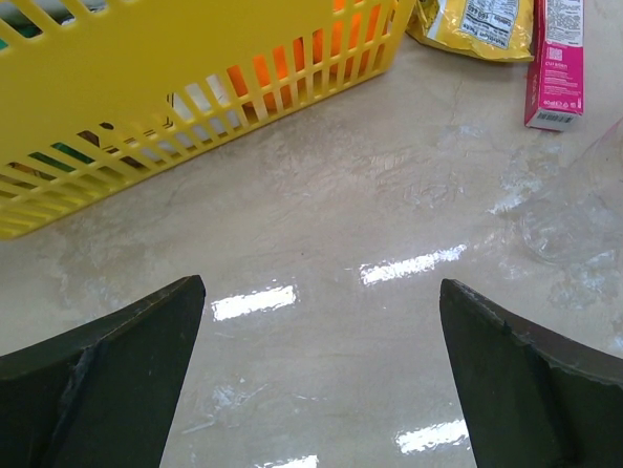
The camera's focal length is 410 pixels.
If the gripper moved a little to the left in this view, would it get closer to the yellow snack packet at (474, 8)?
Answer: No.
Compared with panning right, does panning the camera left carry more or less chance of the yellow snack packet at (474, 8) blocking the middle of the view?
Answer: Less.
